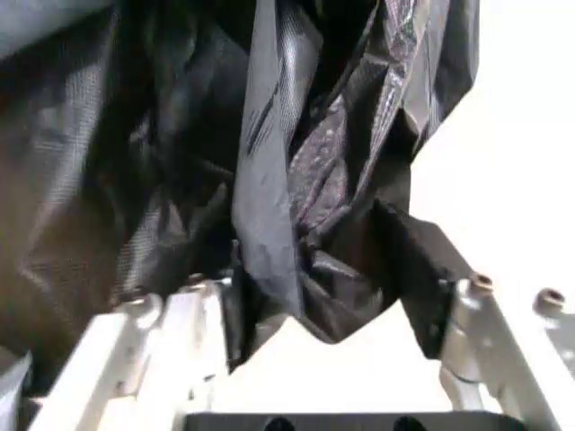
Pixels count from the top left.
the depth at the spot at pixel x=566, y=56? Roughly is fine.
~23 cm

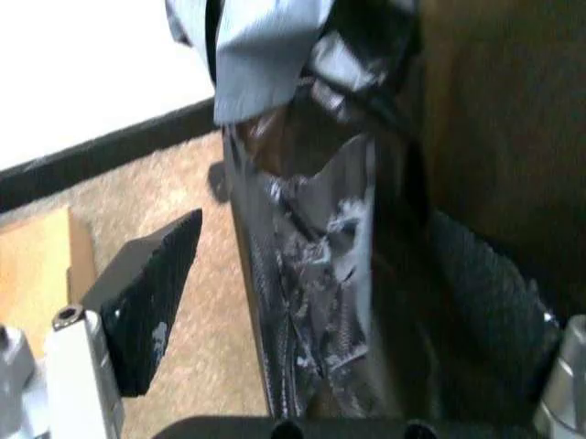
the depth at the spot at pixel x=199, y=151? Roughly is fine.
~49 cm

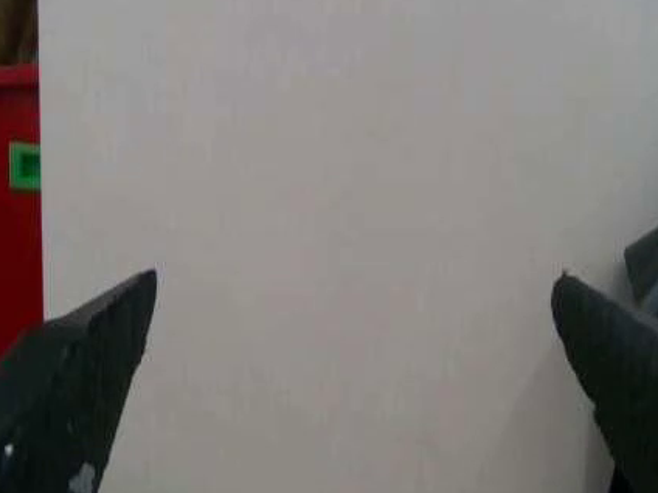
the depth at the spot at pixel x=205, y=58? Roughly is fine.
~42 cm

